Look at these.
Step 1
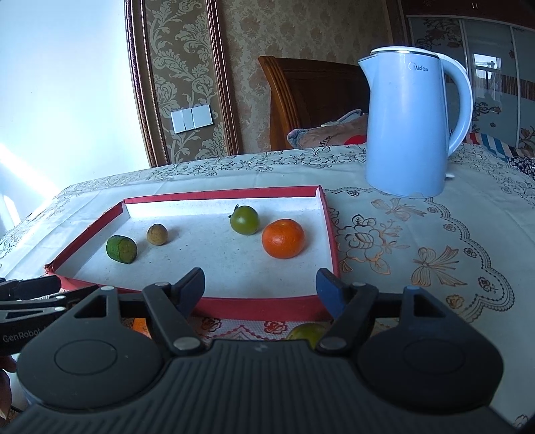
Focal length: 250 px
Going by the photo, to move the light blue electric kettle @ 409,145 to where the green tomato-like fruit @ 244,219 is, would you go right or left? Left.
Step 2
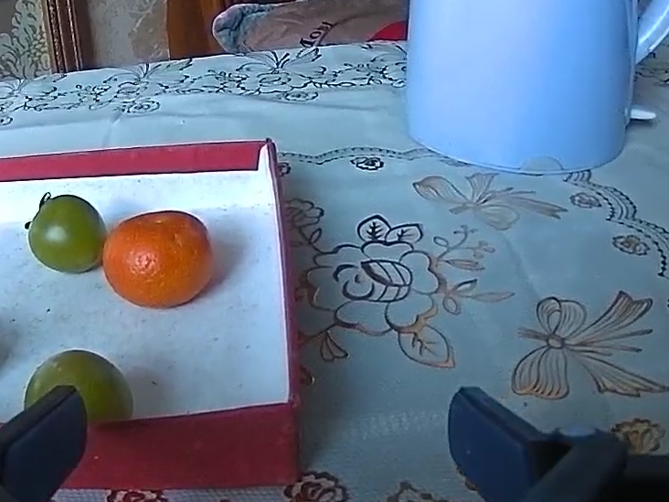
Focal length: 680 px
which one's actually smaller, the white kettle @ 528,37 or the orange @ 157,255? The orange.
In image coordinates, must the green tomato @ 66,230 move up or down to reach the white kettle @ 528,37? Up.
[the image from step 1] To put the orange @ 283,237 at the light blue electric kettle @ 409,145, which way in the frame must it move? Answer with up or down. Up.
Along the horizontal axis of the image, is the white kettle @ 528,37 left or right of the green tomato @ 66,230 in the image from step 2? Right.
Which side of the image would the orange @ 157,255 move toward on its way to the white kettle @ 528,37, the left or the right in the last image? Right.
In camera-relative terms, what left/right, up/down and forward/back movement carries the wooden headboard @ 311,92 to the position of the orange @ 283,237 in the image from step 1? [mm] 256 mm to the left / 674 mm down / 998 mm back.
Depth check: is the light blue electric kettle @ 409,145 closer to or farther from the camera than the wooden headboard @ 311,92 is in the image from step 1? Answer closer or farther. Closer.
